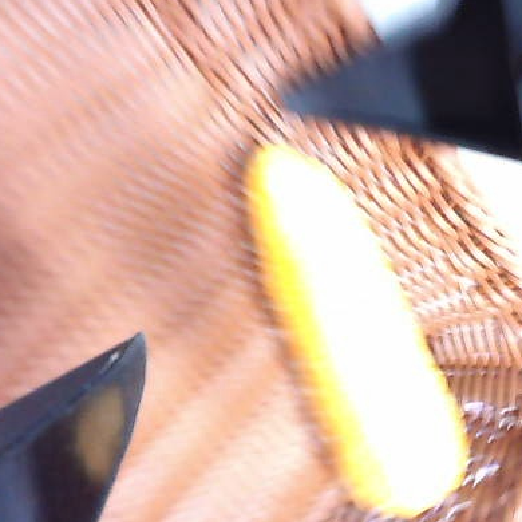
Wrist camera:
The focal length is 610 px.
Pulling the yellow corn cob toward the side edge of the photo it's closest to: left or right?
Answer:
Right
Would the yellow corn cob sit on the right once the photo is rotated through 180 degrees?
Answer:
No
